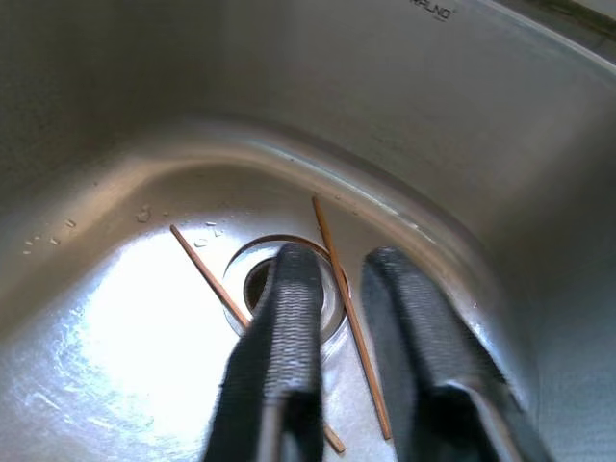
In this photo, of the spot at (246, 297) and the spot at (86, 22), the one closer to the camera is the spot at (86, 22).
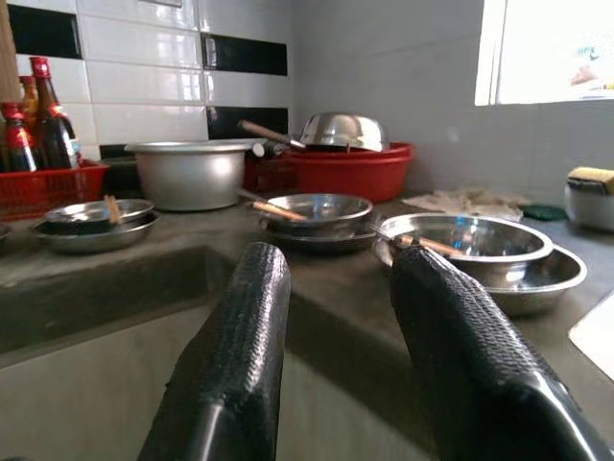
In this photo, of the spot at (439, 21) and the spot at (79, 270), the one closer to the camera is the spot at (79, 270).
